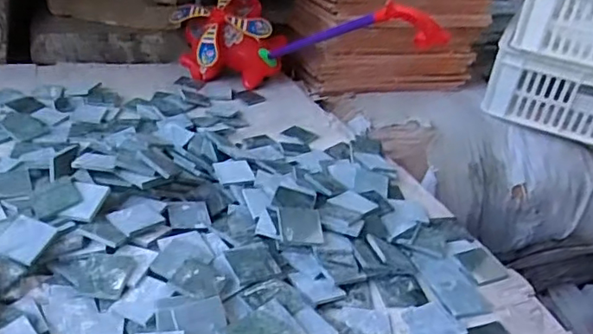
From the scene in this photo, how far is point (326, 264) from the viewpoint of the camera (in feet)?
2.046

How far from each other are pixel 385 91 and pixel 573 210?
451mm

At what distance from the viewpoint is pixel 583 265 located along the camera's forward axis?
1336 mm

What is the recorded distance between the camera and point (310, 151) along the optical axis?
0.875 metres

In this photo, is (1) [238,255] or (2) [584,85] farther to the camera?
(2) [584,85]

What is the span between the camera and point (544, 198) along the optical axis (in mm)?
1163

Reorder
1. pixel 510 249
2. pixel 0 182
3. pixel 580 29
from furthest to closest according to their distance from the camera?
pixel 510 249 > pixel 580 29 > pixel 0 182

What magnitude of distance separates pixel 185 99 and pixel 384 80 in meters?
0.433

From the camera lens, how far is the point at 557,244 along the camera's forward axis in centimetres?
126.5

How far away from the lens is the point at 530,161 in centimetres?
117.2

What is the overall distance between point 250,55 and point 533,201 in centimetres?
62.4

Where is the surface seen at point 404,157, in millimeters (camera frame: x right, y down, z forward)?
(201, -18, 1076)

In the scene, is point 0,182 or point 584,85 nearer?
point 0,182

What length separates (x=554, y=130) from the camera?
1195mm

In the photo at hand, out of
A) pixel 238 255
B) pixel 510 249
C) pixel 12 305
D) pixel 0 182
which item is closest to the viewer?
pixel 12 305

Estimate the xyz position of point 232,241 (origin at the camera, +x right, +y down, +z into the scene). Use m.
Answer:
(-0.073, 0.085, 0.635)

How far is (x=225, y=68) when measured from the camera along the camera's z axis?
1.109m

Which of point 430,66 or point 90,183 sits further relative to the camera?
point 430,66

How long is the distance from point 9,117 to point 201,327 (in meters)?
0.552

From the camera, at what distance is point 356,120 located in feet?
3.581

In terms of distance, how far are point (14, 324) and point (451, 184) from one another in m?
0.828

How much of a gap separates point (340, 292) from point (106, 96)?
56.8 cm

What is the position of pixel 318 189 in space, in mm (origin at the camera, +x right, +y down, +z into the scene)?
(28, 30, 741)
